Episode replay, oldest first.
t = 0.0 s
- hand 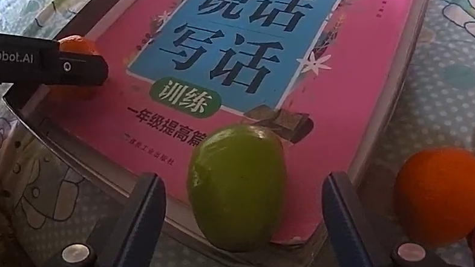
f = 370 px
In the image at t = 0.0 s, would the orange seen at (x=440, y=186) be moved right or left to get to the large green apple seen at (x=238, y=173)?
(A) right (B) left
(B) left
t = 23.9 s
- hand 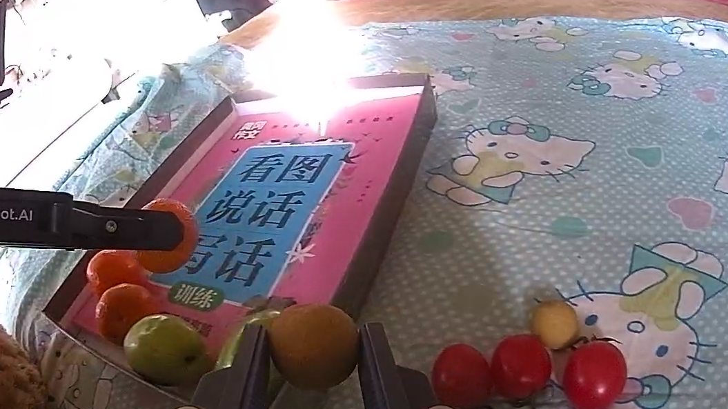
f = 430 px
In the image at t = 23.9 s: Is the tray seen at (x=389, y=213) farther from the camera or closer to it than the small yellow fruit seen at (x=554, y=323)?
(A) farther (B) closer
(A) farther
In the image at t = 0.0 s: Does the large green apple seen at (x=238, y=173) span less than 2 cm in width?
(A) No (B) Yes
(A) No
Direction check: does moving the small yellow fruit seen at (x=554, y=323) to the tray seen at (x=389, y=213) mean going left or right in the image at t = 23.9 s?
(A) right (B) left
(B) left
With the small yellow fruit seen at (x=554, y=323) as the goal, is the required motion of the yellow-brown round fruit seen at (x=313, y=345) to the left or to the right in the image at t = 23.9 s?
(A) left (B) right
(B) right
